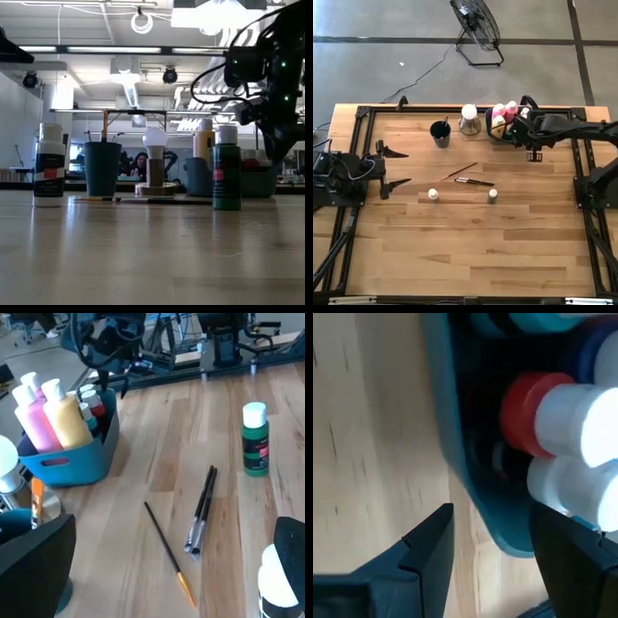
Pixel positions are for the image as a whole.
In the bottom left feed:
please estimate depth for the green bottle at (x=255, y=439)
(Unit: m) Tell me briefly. The green bottle at (x=255, y=439) sits 0.376m from the camera.
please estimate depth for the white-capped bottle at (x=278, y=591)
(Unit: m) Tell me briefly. The white-capped bottle at (x=278, y=591) sits 0.214m from the camera.
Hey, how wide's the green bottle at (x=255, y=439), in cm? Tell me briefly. In reality, the green bottle at (x=255, y=439) is 3.2cm wide.
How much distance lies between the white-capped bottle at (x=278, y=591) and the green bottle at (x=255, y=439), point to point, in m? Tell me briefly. The distance of the white-capped bottle at (x=278, y=591) from the green bottle at (x=255, y=439) is about 0.212m.
